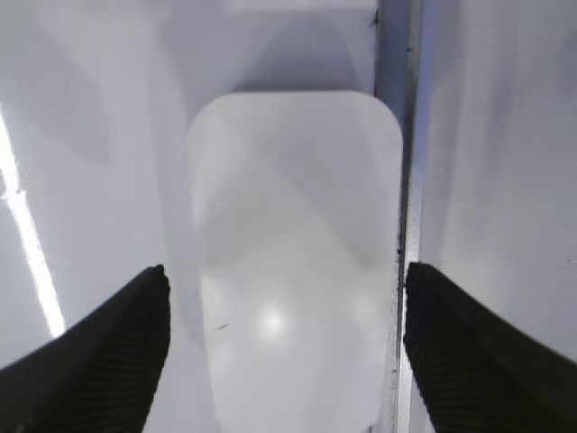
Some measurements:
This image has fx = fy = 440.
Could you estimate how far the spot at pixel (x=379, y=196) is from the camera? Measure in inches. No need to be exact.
The spot at pixel (x=379, y=196) is at a depth of 5 in.
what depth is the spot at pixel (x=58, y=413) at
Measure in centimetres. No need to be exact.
Seen from the camera, the spot at pixel (x=58, y=413) lies at a depth of 7 cm.
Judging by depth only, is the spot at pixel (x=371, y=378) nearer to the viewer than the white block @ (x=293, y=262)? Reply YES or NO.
NO
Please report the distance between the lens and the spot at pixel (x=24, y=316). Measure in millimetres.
From the viewpoint of this photo, the spot at pixel (x=24, y=316) is 180 mm away.
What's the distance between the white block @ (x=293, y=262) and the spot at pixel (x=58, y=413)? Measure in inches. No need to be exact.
Measured in 3D, the distance from the white block @ (x=293, y=262) to the spot at pixel (x=58, y=413) is 3 in.
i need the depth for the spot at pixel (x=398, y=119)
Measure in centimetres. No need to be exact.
The spot at pixel (x=398, y=119) is at a depth of 15 cm.
